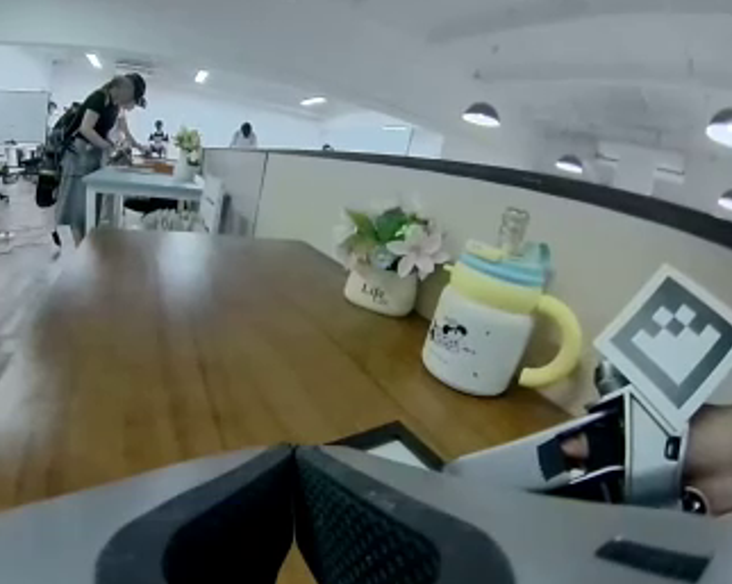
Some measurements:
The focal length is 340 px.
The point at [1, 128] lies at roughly 3000 millimeters from the camera.
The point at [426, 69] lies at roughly 5145 millimeters from the camera.
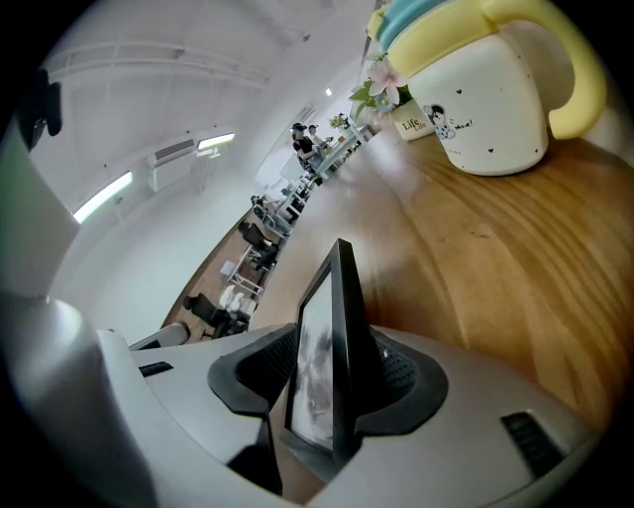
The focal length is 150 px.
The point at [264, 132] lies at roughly 3966 millimeters from the camera.
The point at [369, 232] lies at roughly 191 millimeters from the camera.
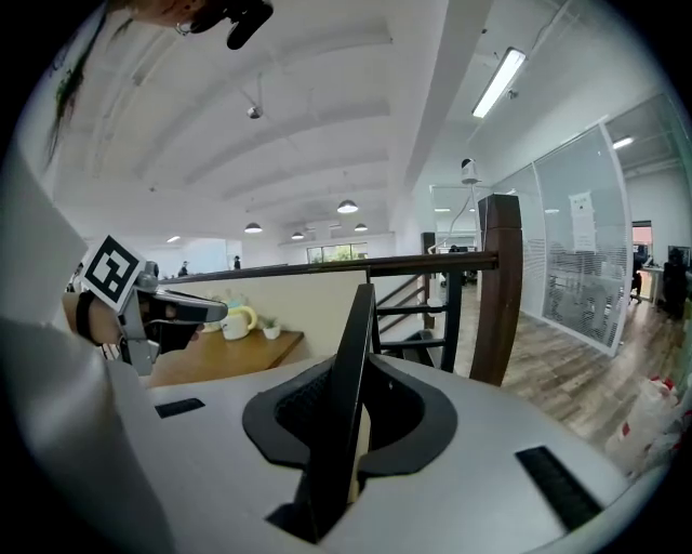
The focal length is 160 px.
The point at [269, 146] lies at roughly 2970 millimeters from the camera.
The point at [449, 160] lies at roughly 2677 millimeters from the camera.
